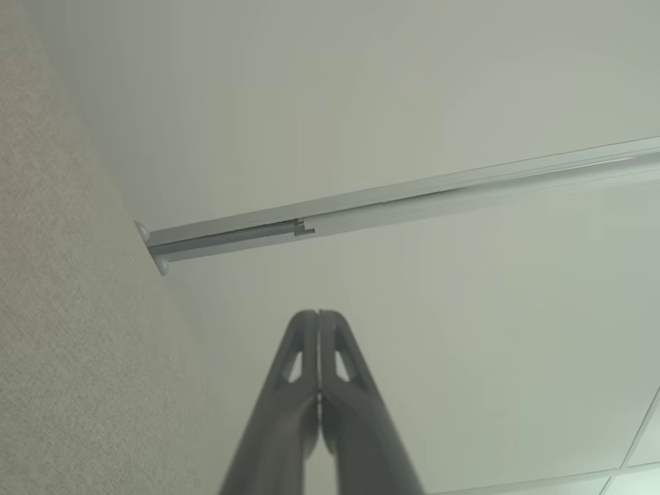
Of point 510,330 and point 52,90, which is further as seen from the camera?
point 510,330

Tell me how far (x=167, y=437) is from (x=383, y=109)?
1.555 feet

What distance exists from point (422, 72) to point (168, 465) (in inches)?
20.97

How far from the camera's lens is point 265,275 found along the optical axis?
77.1 cm

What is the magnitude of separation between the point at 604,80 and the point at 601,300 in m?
0.406

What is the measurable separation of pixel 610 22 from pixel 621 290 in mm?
468

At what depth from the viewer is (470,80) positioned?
0.596 m

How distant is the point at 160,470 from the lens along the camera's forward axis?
0.333m

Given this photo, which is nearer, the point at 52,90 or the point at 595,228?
the point at 52,90

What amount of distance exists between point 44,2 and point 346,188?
1.446 feet

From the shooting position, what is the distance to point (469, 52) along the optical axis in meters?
0.577

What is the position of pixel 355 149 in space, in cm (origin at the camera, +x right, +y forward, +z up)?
(3.6, 64.1, 13.9)

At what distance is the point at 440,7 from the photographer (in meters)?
0.542

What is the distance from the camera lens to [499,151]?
656 millimetres

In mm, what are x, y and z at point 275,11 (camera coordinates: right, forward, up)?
(-66, 536, 281)

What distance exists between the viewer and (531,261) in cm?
76.2

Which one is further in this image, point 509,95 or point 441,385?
point 441,385

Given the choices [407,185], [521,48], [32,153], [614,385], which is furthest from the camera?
[614,385]

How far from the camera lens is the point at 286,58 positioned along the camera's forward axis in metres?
0.569

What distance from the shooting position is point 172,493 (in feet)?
1.130

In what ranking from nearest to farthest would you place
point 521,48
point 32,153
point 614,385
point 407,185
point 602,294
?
point 32,153 → point 521,48 → point 407,185 → point 602,294 → point 614,385

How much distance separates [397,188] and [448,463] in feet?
2.651

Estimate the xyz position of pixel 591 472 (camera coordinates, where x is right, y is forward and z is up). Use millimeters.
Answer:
(696, 1162, -601)
